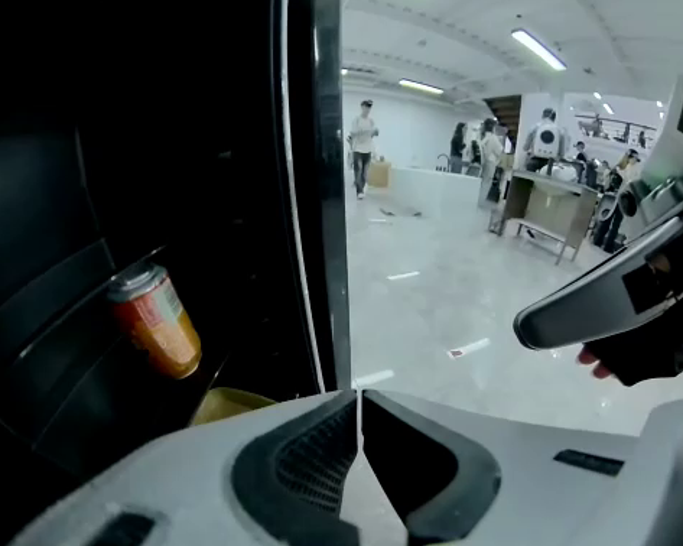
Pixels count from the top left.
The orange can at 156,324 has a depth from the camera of 16.1cm.
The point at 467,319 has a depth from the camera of 93.9cm.
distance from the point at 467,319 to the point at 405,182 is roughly 253.0cm
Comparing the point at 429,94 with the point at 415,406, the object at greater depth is the point at 429,94.
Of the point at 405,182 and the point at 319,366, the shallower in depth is the point at 319,366.
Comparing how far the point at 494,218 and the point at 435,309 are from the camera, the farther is the point at 494,218.
